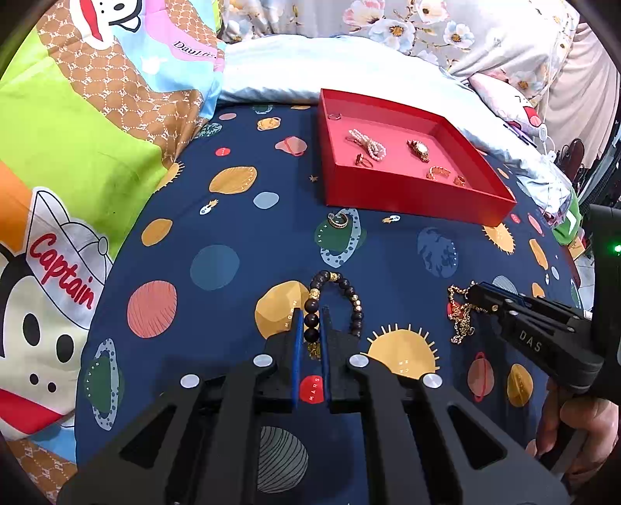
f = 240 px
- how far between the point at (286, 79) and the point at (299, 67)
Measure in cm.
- They're about 12.4 centimeters apart.
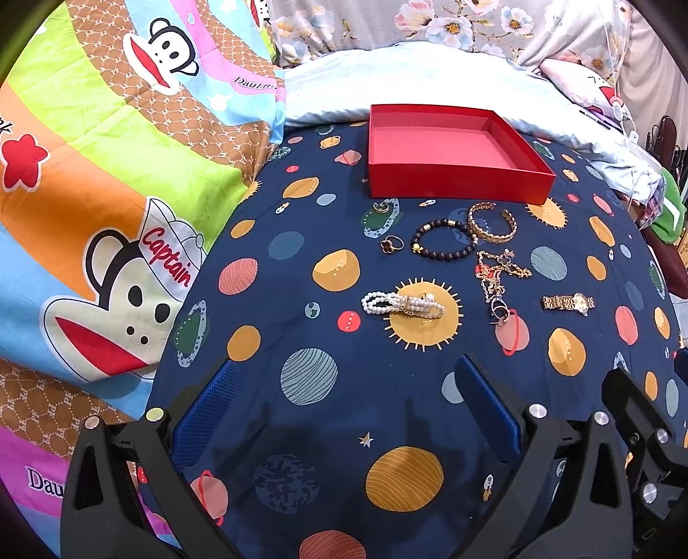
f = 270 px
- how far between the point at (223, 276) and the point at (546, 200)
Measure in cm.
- They're about 43.4 centimeters apart.
